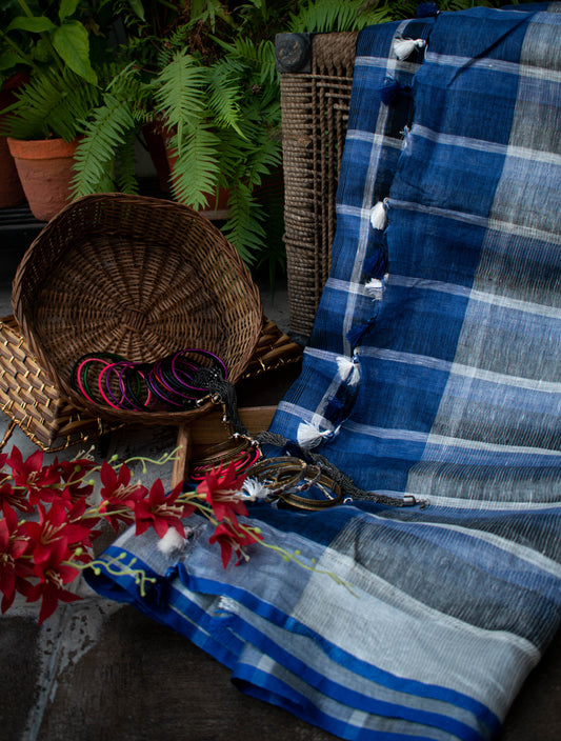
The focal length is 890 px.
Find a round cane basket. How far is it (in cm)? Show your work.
Position in the image: (135, 293)
Edge pixels: (15, 280), (261, 305)
Apparent size = √((261 − 15)² + (305 − 280)²) = 247 px
Physical size ≈ 28.8 cm
Depth = focal length × physical size / apparent size = 890 × 28.8 / 247 = 103.8 cm
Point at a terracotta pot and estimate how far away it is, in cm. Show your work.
Position in the image: (44, 173)
Edge pixels: (38, 140), (52, 217)
Apparent size = √((52 − 38)² + (217 − 140)²) = 78 px
Physical size ≈ 10.8 cm
Depth = focal length × physical size / apparent size = 890 × 10.8 / 78 = 123.2 cm
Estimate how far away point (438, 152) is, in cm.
87.0
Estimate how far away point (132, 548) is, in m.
0.736
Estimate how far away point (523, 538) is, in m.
0.730
